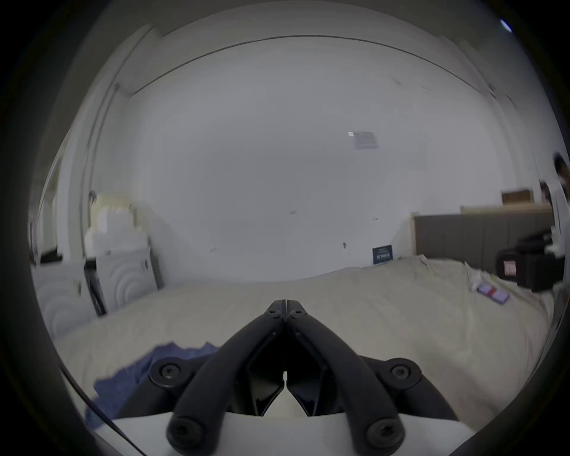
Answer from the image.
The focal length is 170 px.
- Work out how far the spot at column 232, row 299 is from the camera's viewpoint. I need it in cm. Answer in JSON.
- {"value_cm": 83.2}
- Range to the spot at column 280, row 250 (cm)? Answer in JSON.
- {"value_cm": 117.7}
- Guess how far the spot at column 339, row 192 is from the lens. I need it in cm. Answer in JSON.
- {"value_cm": 115.1}
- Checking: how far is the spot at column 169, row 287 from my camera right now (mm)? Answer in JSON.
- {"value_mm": 1046}
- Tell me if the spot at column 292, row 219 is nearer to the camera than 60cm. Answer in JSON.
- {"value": false}
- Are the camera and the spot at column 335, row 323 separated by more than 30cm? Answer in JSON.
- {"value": true}
